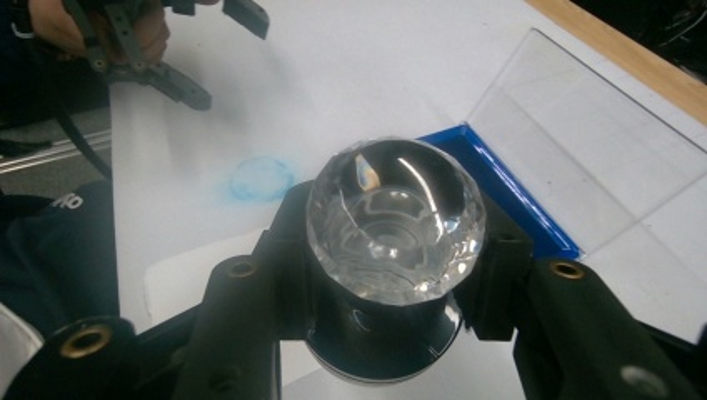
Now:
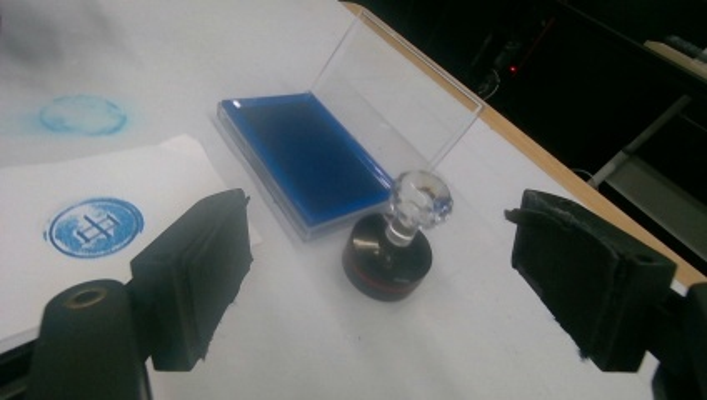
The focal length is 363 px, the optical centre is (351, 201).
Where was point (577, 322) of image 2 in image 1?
on the gripper
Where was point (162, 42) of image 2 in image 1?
[316, 81]
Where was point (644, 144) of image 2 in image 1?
out of view
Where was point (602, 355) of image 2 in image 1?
on the gripper
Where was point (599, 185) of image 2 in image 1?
out of view
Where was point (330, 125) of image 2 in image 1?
[490, 166]
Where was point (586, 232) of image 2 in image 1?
on the gripper
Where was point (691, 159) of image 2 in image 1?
out of view
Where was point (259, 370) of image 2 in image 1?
out of view
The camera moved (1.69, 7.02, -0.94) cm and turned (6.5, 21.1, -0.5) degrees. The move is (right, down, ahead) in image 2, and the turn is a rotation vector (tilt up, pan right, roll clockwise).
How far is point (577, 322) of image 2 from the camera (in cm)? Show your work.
Same point in image 1: it moves with the camera, so can't triangulate
Depth: about 7.8 cm
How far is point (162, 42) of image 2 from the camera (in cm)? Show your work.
Same point in image 1: (316, 81)
Lens distortion: small
With the camera's turn undone = (316, 81) rotated by (-6.5, -21.1, 0.5) degrees = (174, 114)
Parallax in y = 114 - 42 = 72 px
Pixels from centre = 114 - 201 = -87 px
Depth = (focal length * move down - pixels from centre * move ahead) / parallax = (363 * 7.02 - (-87) * (-0.94)) / 72 = (2548.26 - 81.78) / 72 = 2466.48 / 72 = 34.3 cm
